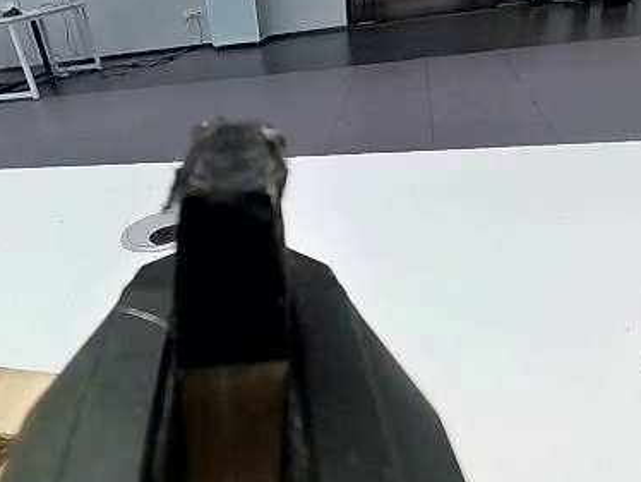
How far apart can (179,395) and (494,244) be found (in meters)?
0.239

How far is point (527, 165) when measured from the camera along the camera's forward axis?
0.349 metres

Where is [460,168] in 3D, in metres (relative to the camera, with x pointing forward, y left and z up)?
(0.355, -0.089, 0.047)

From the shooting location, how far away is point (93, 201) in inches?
14.65

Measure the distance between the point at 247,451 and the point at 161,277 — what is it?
0.089ft

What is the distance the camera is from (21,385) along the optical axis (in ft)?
0.589

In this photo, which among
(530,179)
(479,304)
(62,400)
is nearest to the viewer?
(62,400)

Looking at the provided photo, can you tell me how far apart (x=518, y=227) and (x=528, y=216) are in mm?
12

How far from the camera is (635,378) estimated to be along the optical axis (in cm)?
19.9

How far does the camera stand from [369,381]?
0.066 m

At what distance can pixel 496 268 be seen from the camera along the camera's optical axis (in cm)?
25.9

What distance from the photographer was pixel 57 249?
31.5cm

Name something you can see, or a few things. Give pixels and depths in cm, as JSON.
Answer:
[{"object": "pale wooden bar", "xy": [230, 438], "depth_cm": 6.7}]

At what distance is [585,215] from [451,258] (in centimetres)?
7.7

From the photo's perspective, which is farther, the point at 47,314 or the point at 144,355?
the point at 47,314

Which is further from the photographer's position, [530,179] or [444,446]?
[530,179]

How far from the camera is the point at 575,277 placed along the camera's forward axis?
0.818ft

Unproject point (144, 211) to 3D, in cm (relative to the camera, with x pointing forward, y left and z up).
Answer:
(34.8, 12.2, 2.0)
